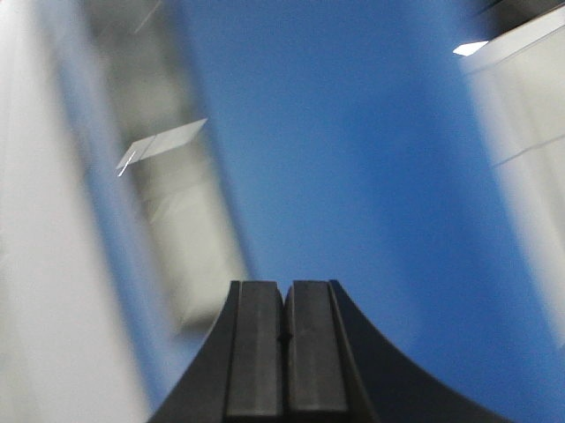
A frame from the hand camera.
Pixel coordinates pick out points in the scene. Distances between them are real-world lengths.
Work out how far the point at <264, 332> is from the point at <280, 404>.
Roughly 18 mm.
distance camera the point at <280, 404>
Roughly 71 mm.
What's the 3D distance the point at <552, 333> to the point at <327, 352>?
Roughly 191 mm.
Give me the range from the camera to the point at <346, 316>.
Roughly 94 mm.
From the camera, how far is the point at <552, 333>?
Roughly 221 mm.
